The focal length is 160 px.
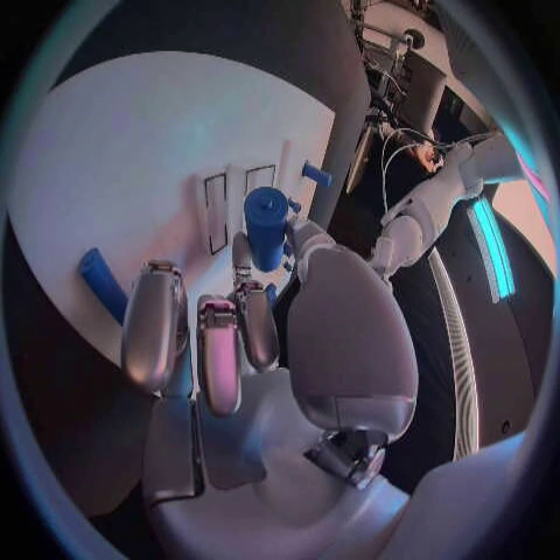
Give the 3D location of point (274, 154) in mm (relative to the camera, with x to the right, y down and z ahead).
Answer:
(-2, -109, 151)

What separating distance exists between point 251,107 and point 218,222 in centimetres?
8.3

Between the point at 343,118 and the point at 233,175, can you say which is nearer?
the point at 233,175

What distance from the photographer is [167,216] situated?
0.290ft

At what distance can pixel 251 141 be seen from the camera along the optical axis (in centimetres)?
11.8

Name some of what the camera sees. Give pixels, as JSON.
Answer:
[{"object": "blue peg", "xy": [103, 284]}, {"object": "blue cylinder", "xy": [266, 228]}]

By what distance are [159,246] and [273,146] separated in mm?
134

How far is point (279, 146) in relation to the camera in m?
0.151

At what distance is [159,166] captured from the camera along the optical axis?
0.223ft

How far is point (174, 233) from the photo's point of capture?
0.326 feet

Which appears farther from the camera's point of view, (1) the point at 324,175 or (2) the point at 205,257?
(1) the point at 324,175

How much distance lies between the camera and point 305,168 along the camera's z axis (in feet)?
0.686

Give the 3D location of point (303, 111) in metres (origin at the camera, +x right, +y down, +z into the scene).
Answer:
(0.034, -0.167, 0.151)

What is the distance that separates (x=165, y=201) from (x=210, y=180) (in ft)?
0.107

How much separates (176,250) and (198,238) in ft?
0.071

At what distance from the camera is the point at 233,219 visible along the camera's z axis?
0.435 feet

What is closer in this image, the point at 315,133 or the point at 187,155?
the point at 187,155

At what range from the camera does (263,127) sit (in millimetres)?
120
